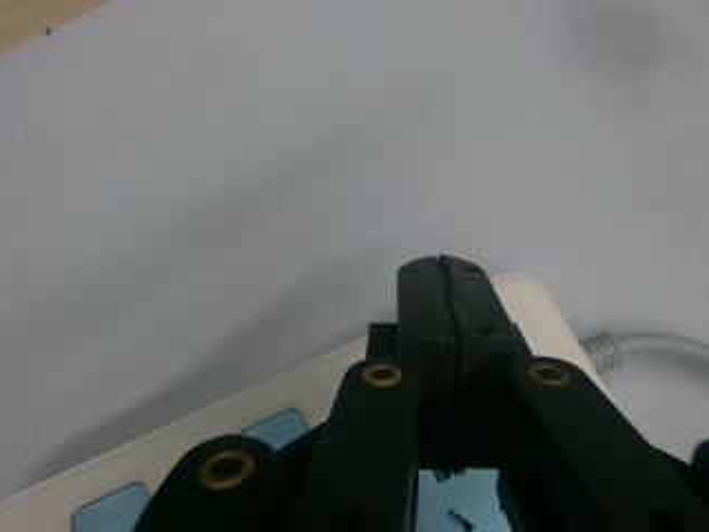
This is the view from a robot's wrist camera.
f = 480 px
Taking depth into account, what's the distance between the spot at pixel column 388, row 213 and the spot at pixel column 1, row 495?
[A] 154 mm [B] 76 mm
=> A
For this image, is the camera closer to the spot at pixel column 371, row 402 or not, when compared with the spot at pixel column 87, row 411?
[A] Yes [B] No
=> A
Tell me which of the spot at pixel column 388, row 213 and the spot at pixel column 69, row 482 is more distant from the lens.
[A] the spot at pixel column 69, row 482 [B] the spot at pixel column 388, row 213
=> B
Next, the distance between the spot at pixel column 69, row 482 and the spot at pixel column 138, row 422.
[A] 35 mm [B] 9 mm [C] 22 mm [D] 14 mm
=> A
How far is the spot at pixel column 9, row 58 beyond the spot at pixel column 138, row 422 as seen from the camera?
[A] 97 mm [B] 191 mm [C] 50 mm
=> C
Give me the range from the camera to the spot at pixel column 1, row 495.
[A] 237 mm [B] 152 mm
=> B
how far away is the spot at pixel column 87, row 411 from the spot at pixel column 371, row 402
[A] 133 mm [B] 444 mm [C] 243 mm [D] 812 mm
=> A
